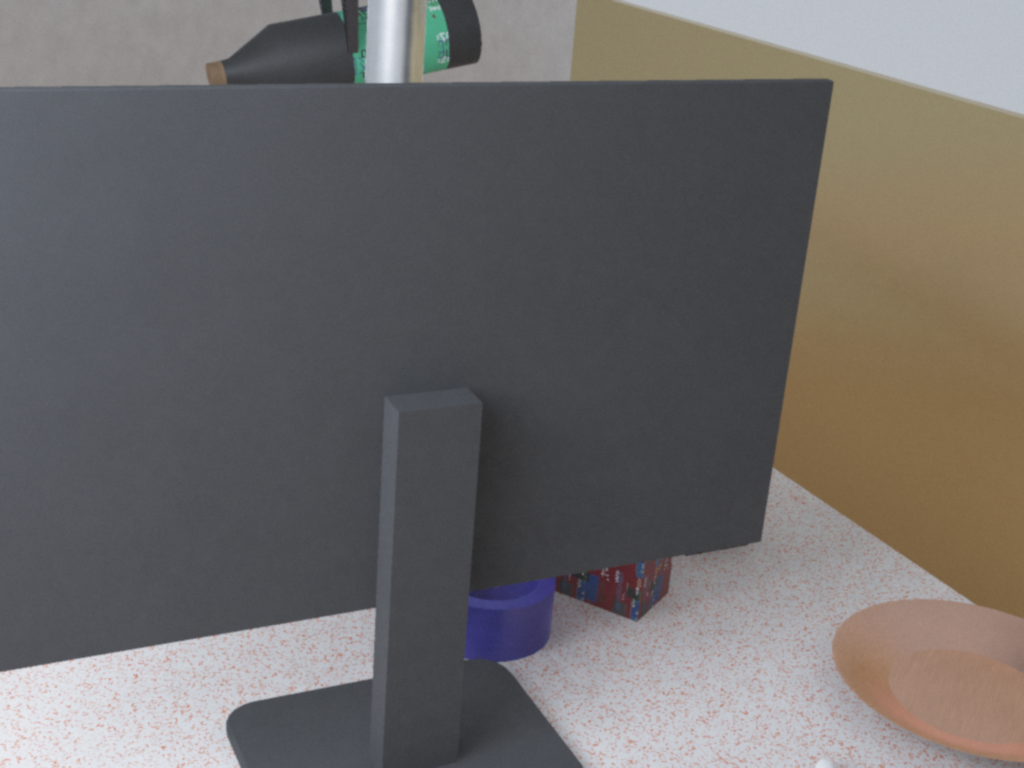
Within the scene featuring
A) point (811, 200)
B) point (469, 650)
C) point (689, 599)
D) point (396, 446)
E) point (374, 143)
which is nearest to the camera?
point (374, 143)

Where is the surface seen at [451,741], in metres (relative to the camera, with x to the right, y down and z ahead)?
(-0.041, 0.244, 0.967)

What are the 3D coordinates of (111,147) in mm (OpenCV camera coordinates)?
(-211, -125, 748)

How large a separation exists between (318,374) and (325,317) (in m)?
0.036

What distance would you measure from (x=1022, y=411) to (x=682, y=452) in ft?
2.517

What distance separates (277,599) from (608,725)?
28.9 centimetres

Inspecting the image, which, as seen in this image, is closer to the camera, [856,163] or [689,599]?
[689,599]

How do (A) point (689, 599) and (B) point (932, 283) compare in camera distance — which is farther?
(B) point (932, 283)

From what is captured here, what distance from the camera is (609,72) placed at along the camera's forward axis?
2.284m

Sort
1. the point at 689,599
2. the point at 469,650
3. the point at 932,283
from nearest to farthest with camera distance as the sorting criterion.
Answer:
the point at 469,650 < the point at 689,599 < the point at 932,283

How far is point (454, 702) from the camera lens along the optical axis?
0.955 meters

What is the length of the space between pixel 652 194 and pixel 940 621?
509mm

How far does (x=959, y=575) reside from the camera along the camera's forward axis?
5.656 ft

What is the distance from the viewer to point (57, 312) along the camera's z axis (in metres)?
0.769

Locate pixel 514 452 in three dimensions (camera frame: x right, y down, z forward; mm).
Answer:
(2, 45, 931)

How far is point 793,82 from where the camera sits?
0.914m

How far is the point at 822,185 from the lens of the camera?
6.106 ft

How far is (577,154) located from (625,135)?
34 millimetres

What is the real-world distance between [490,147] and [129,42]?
12.066 feet

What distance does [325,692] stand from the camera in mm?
1041

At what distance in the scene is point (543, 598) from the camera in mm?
1113

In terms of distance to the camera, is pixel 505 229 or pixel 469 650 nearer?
pixel 505 229

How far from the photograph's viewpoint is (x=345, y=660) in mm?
1098
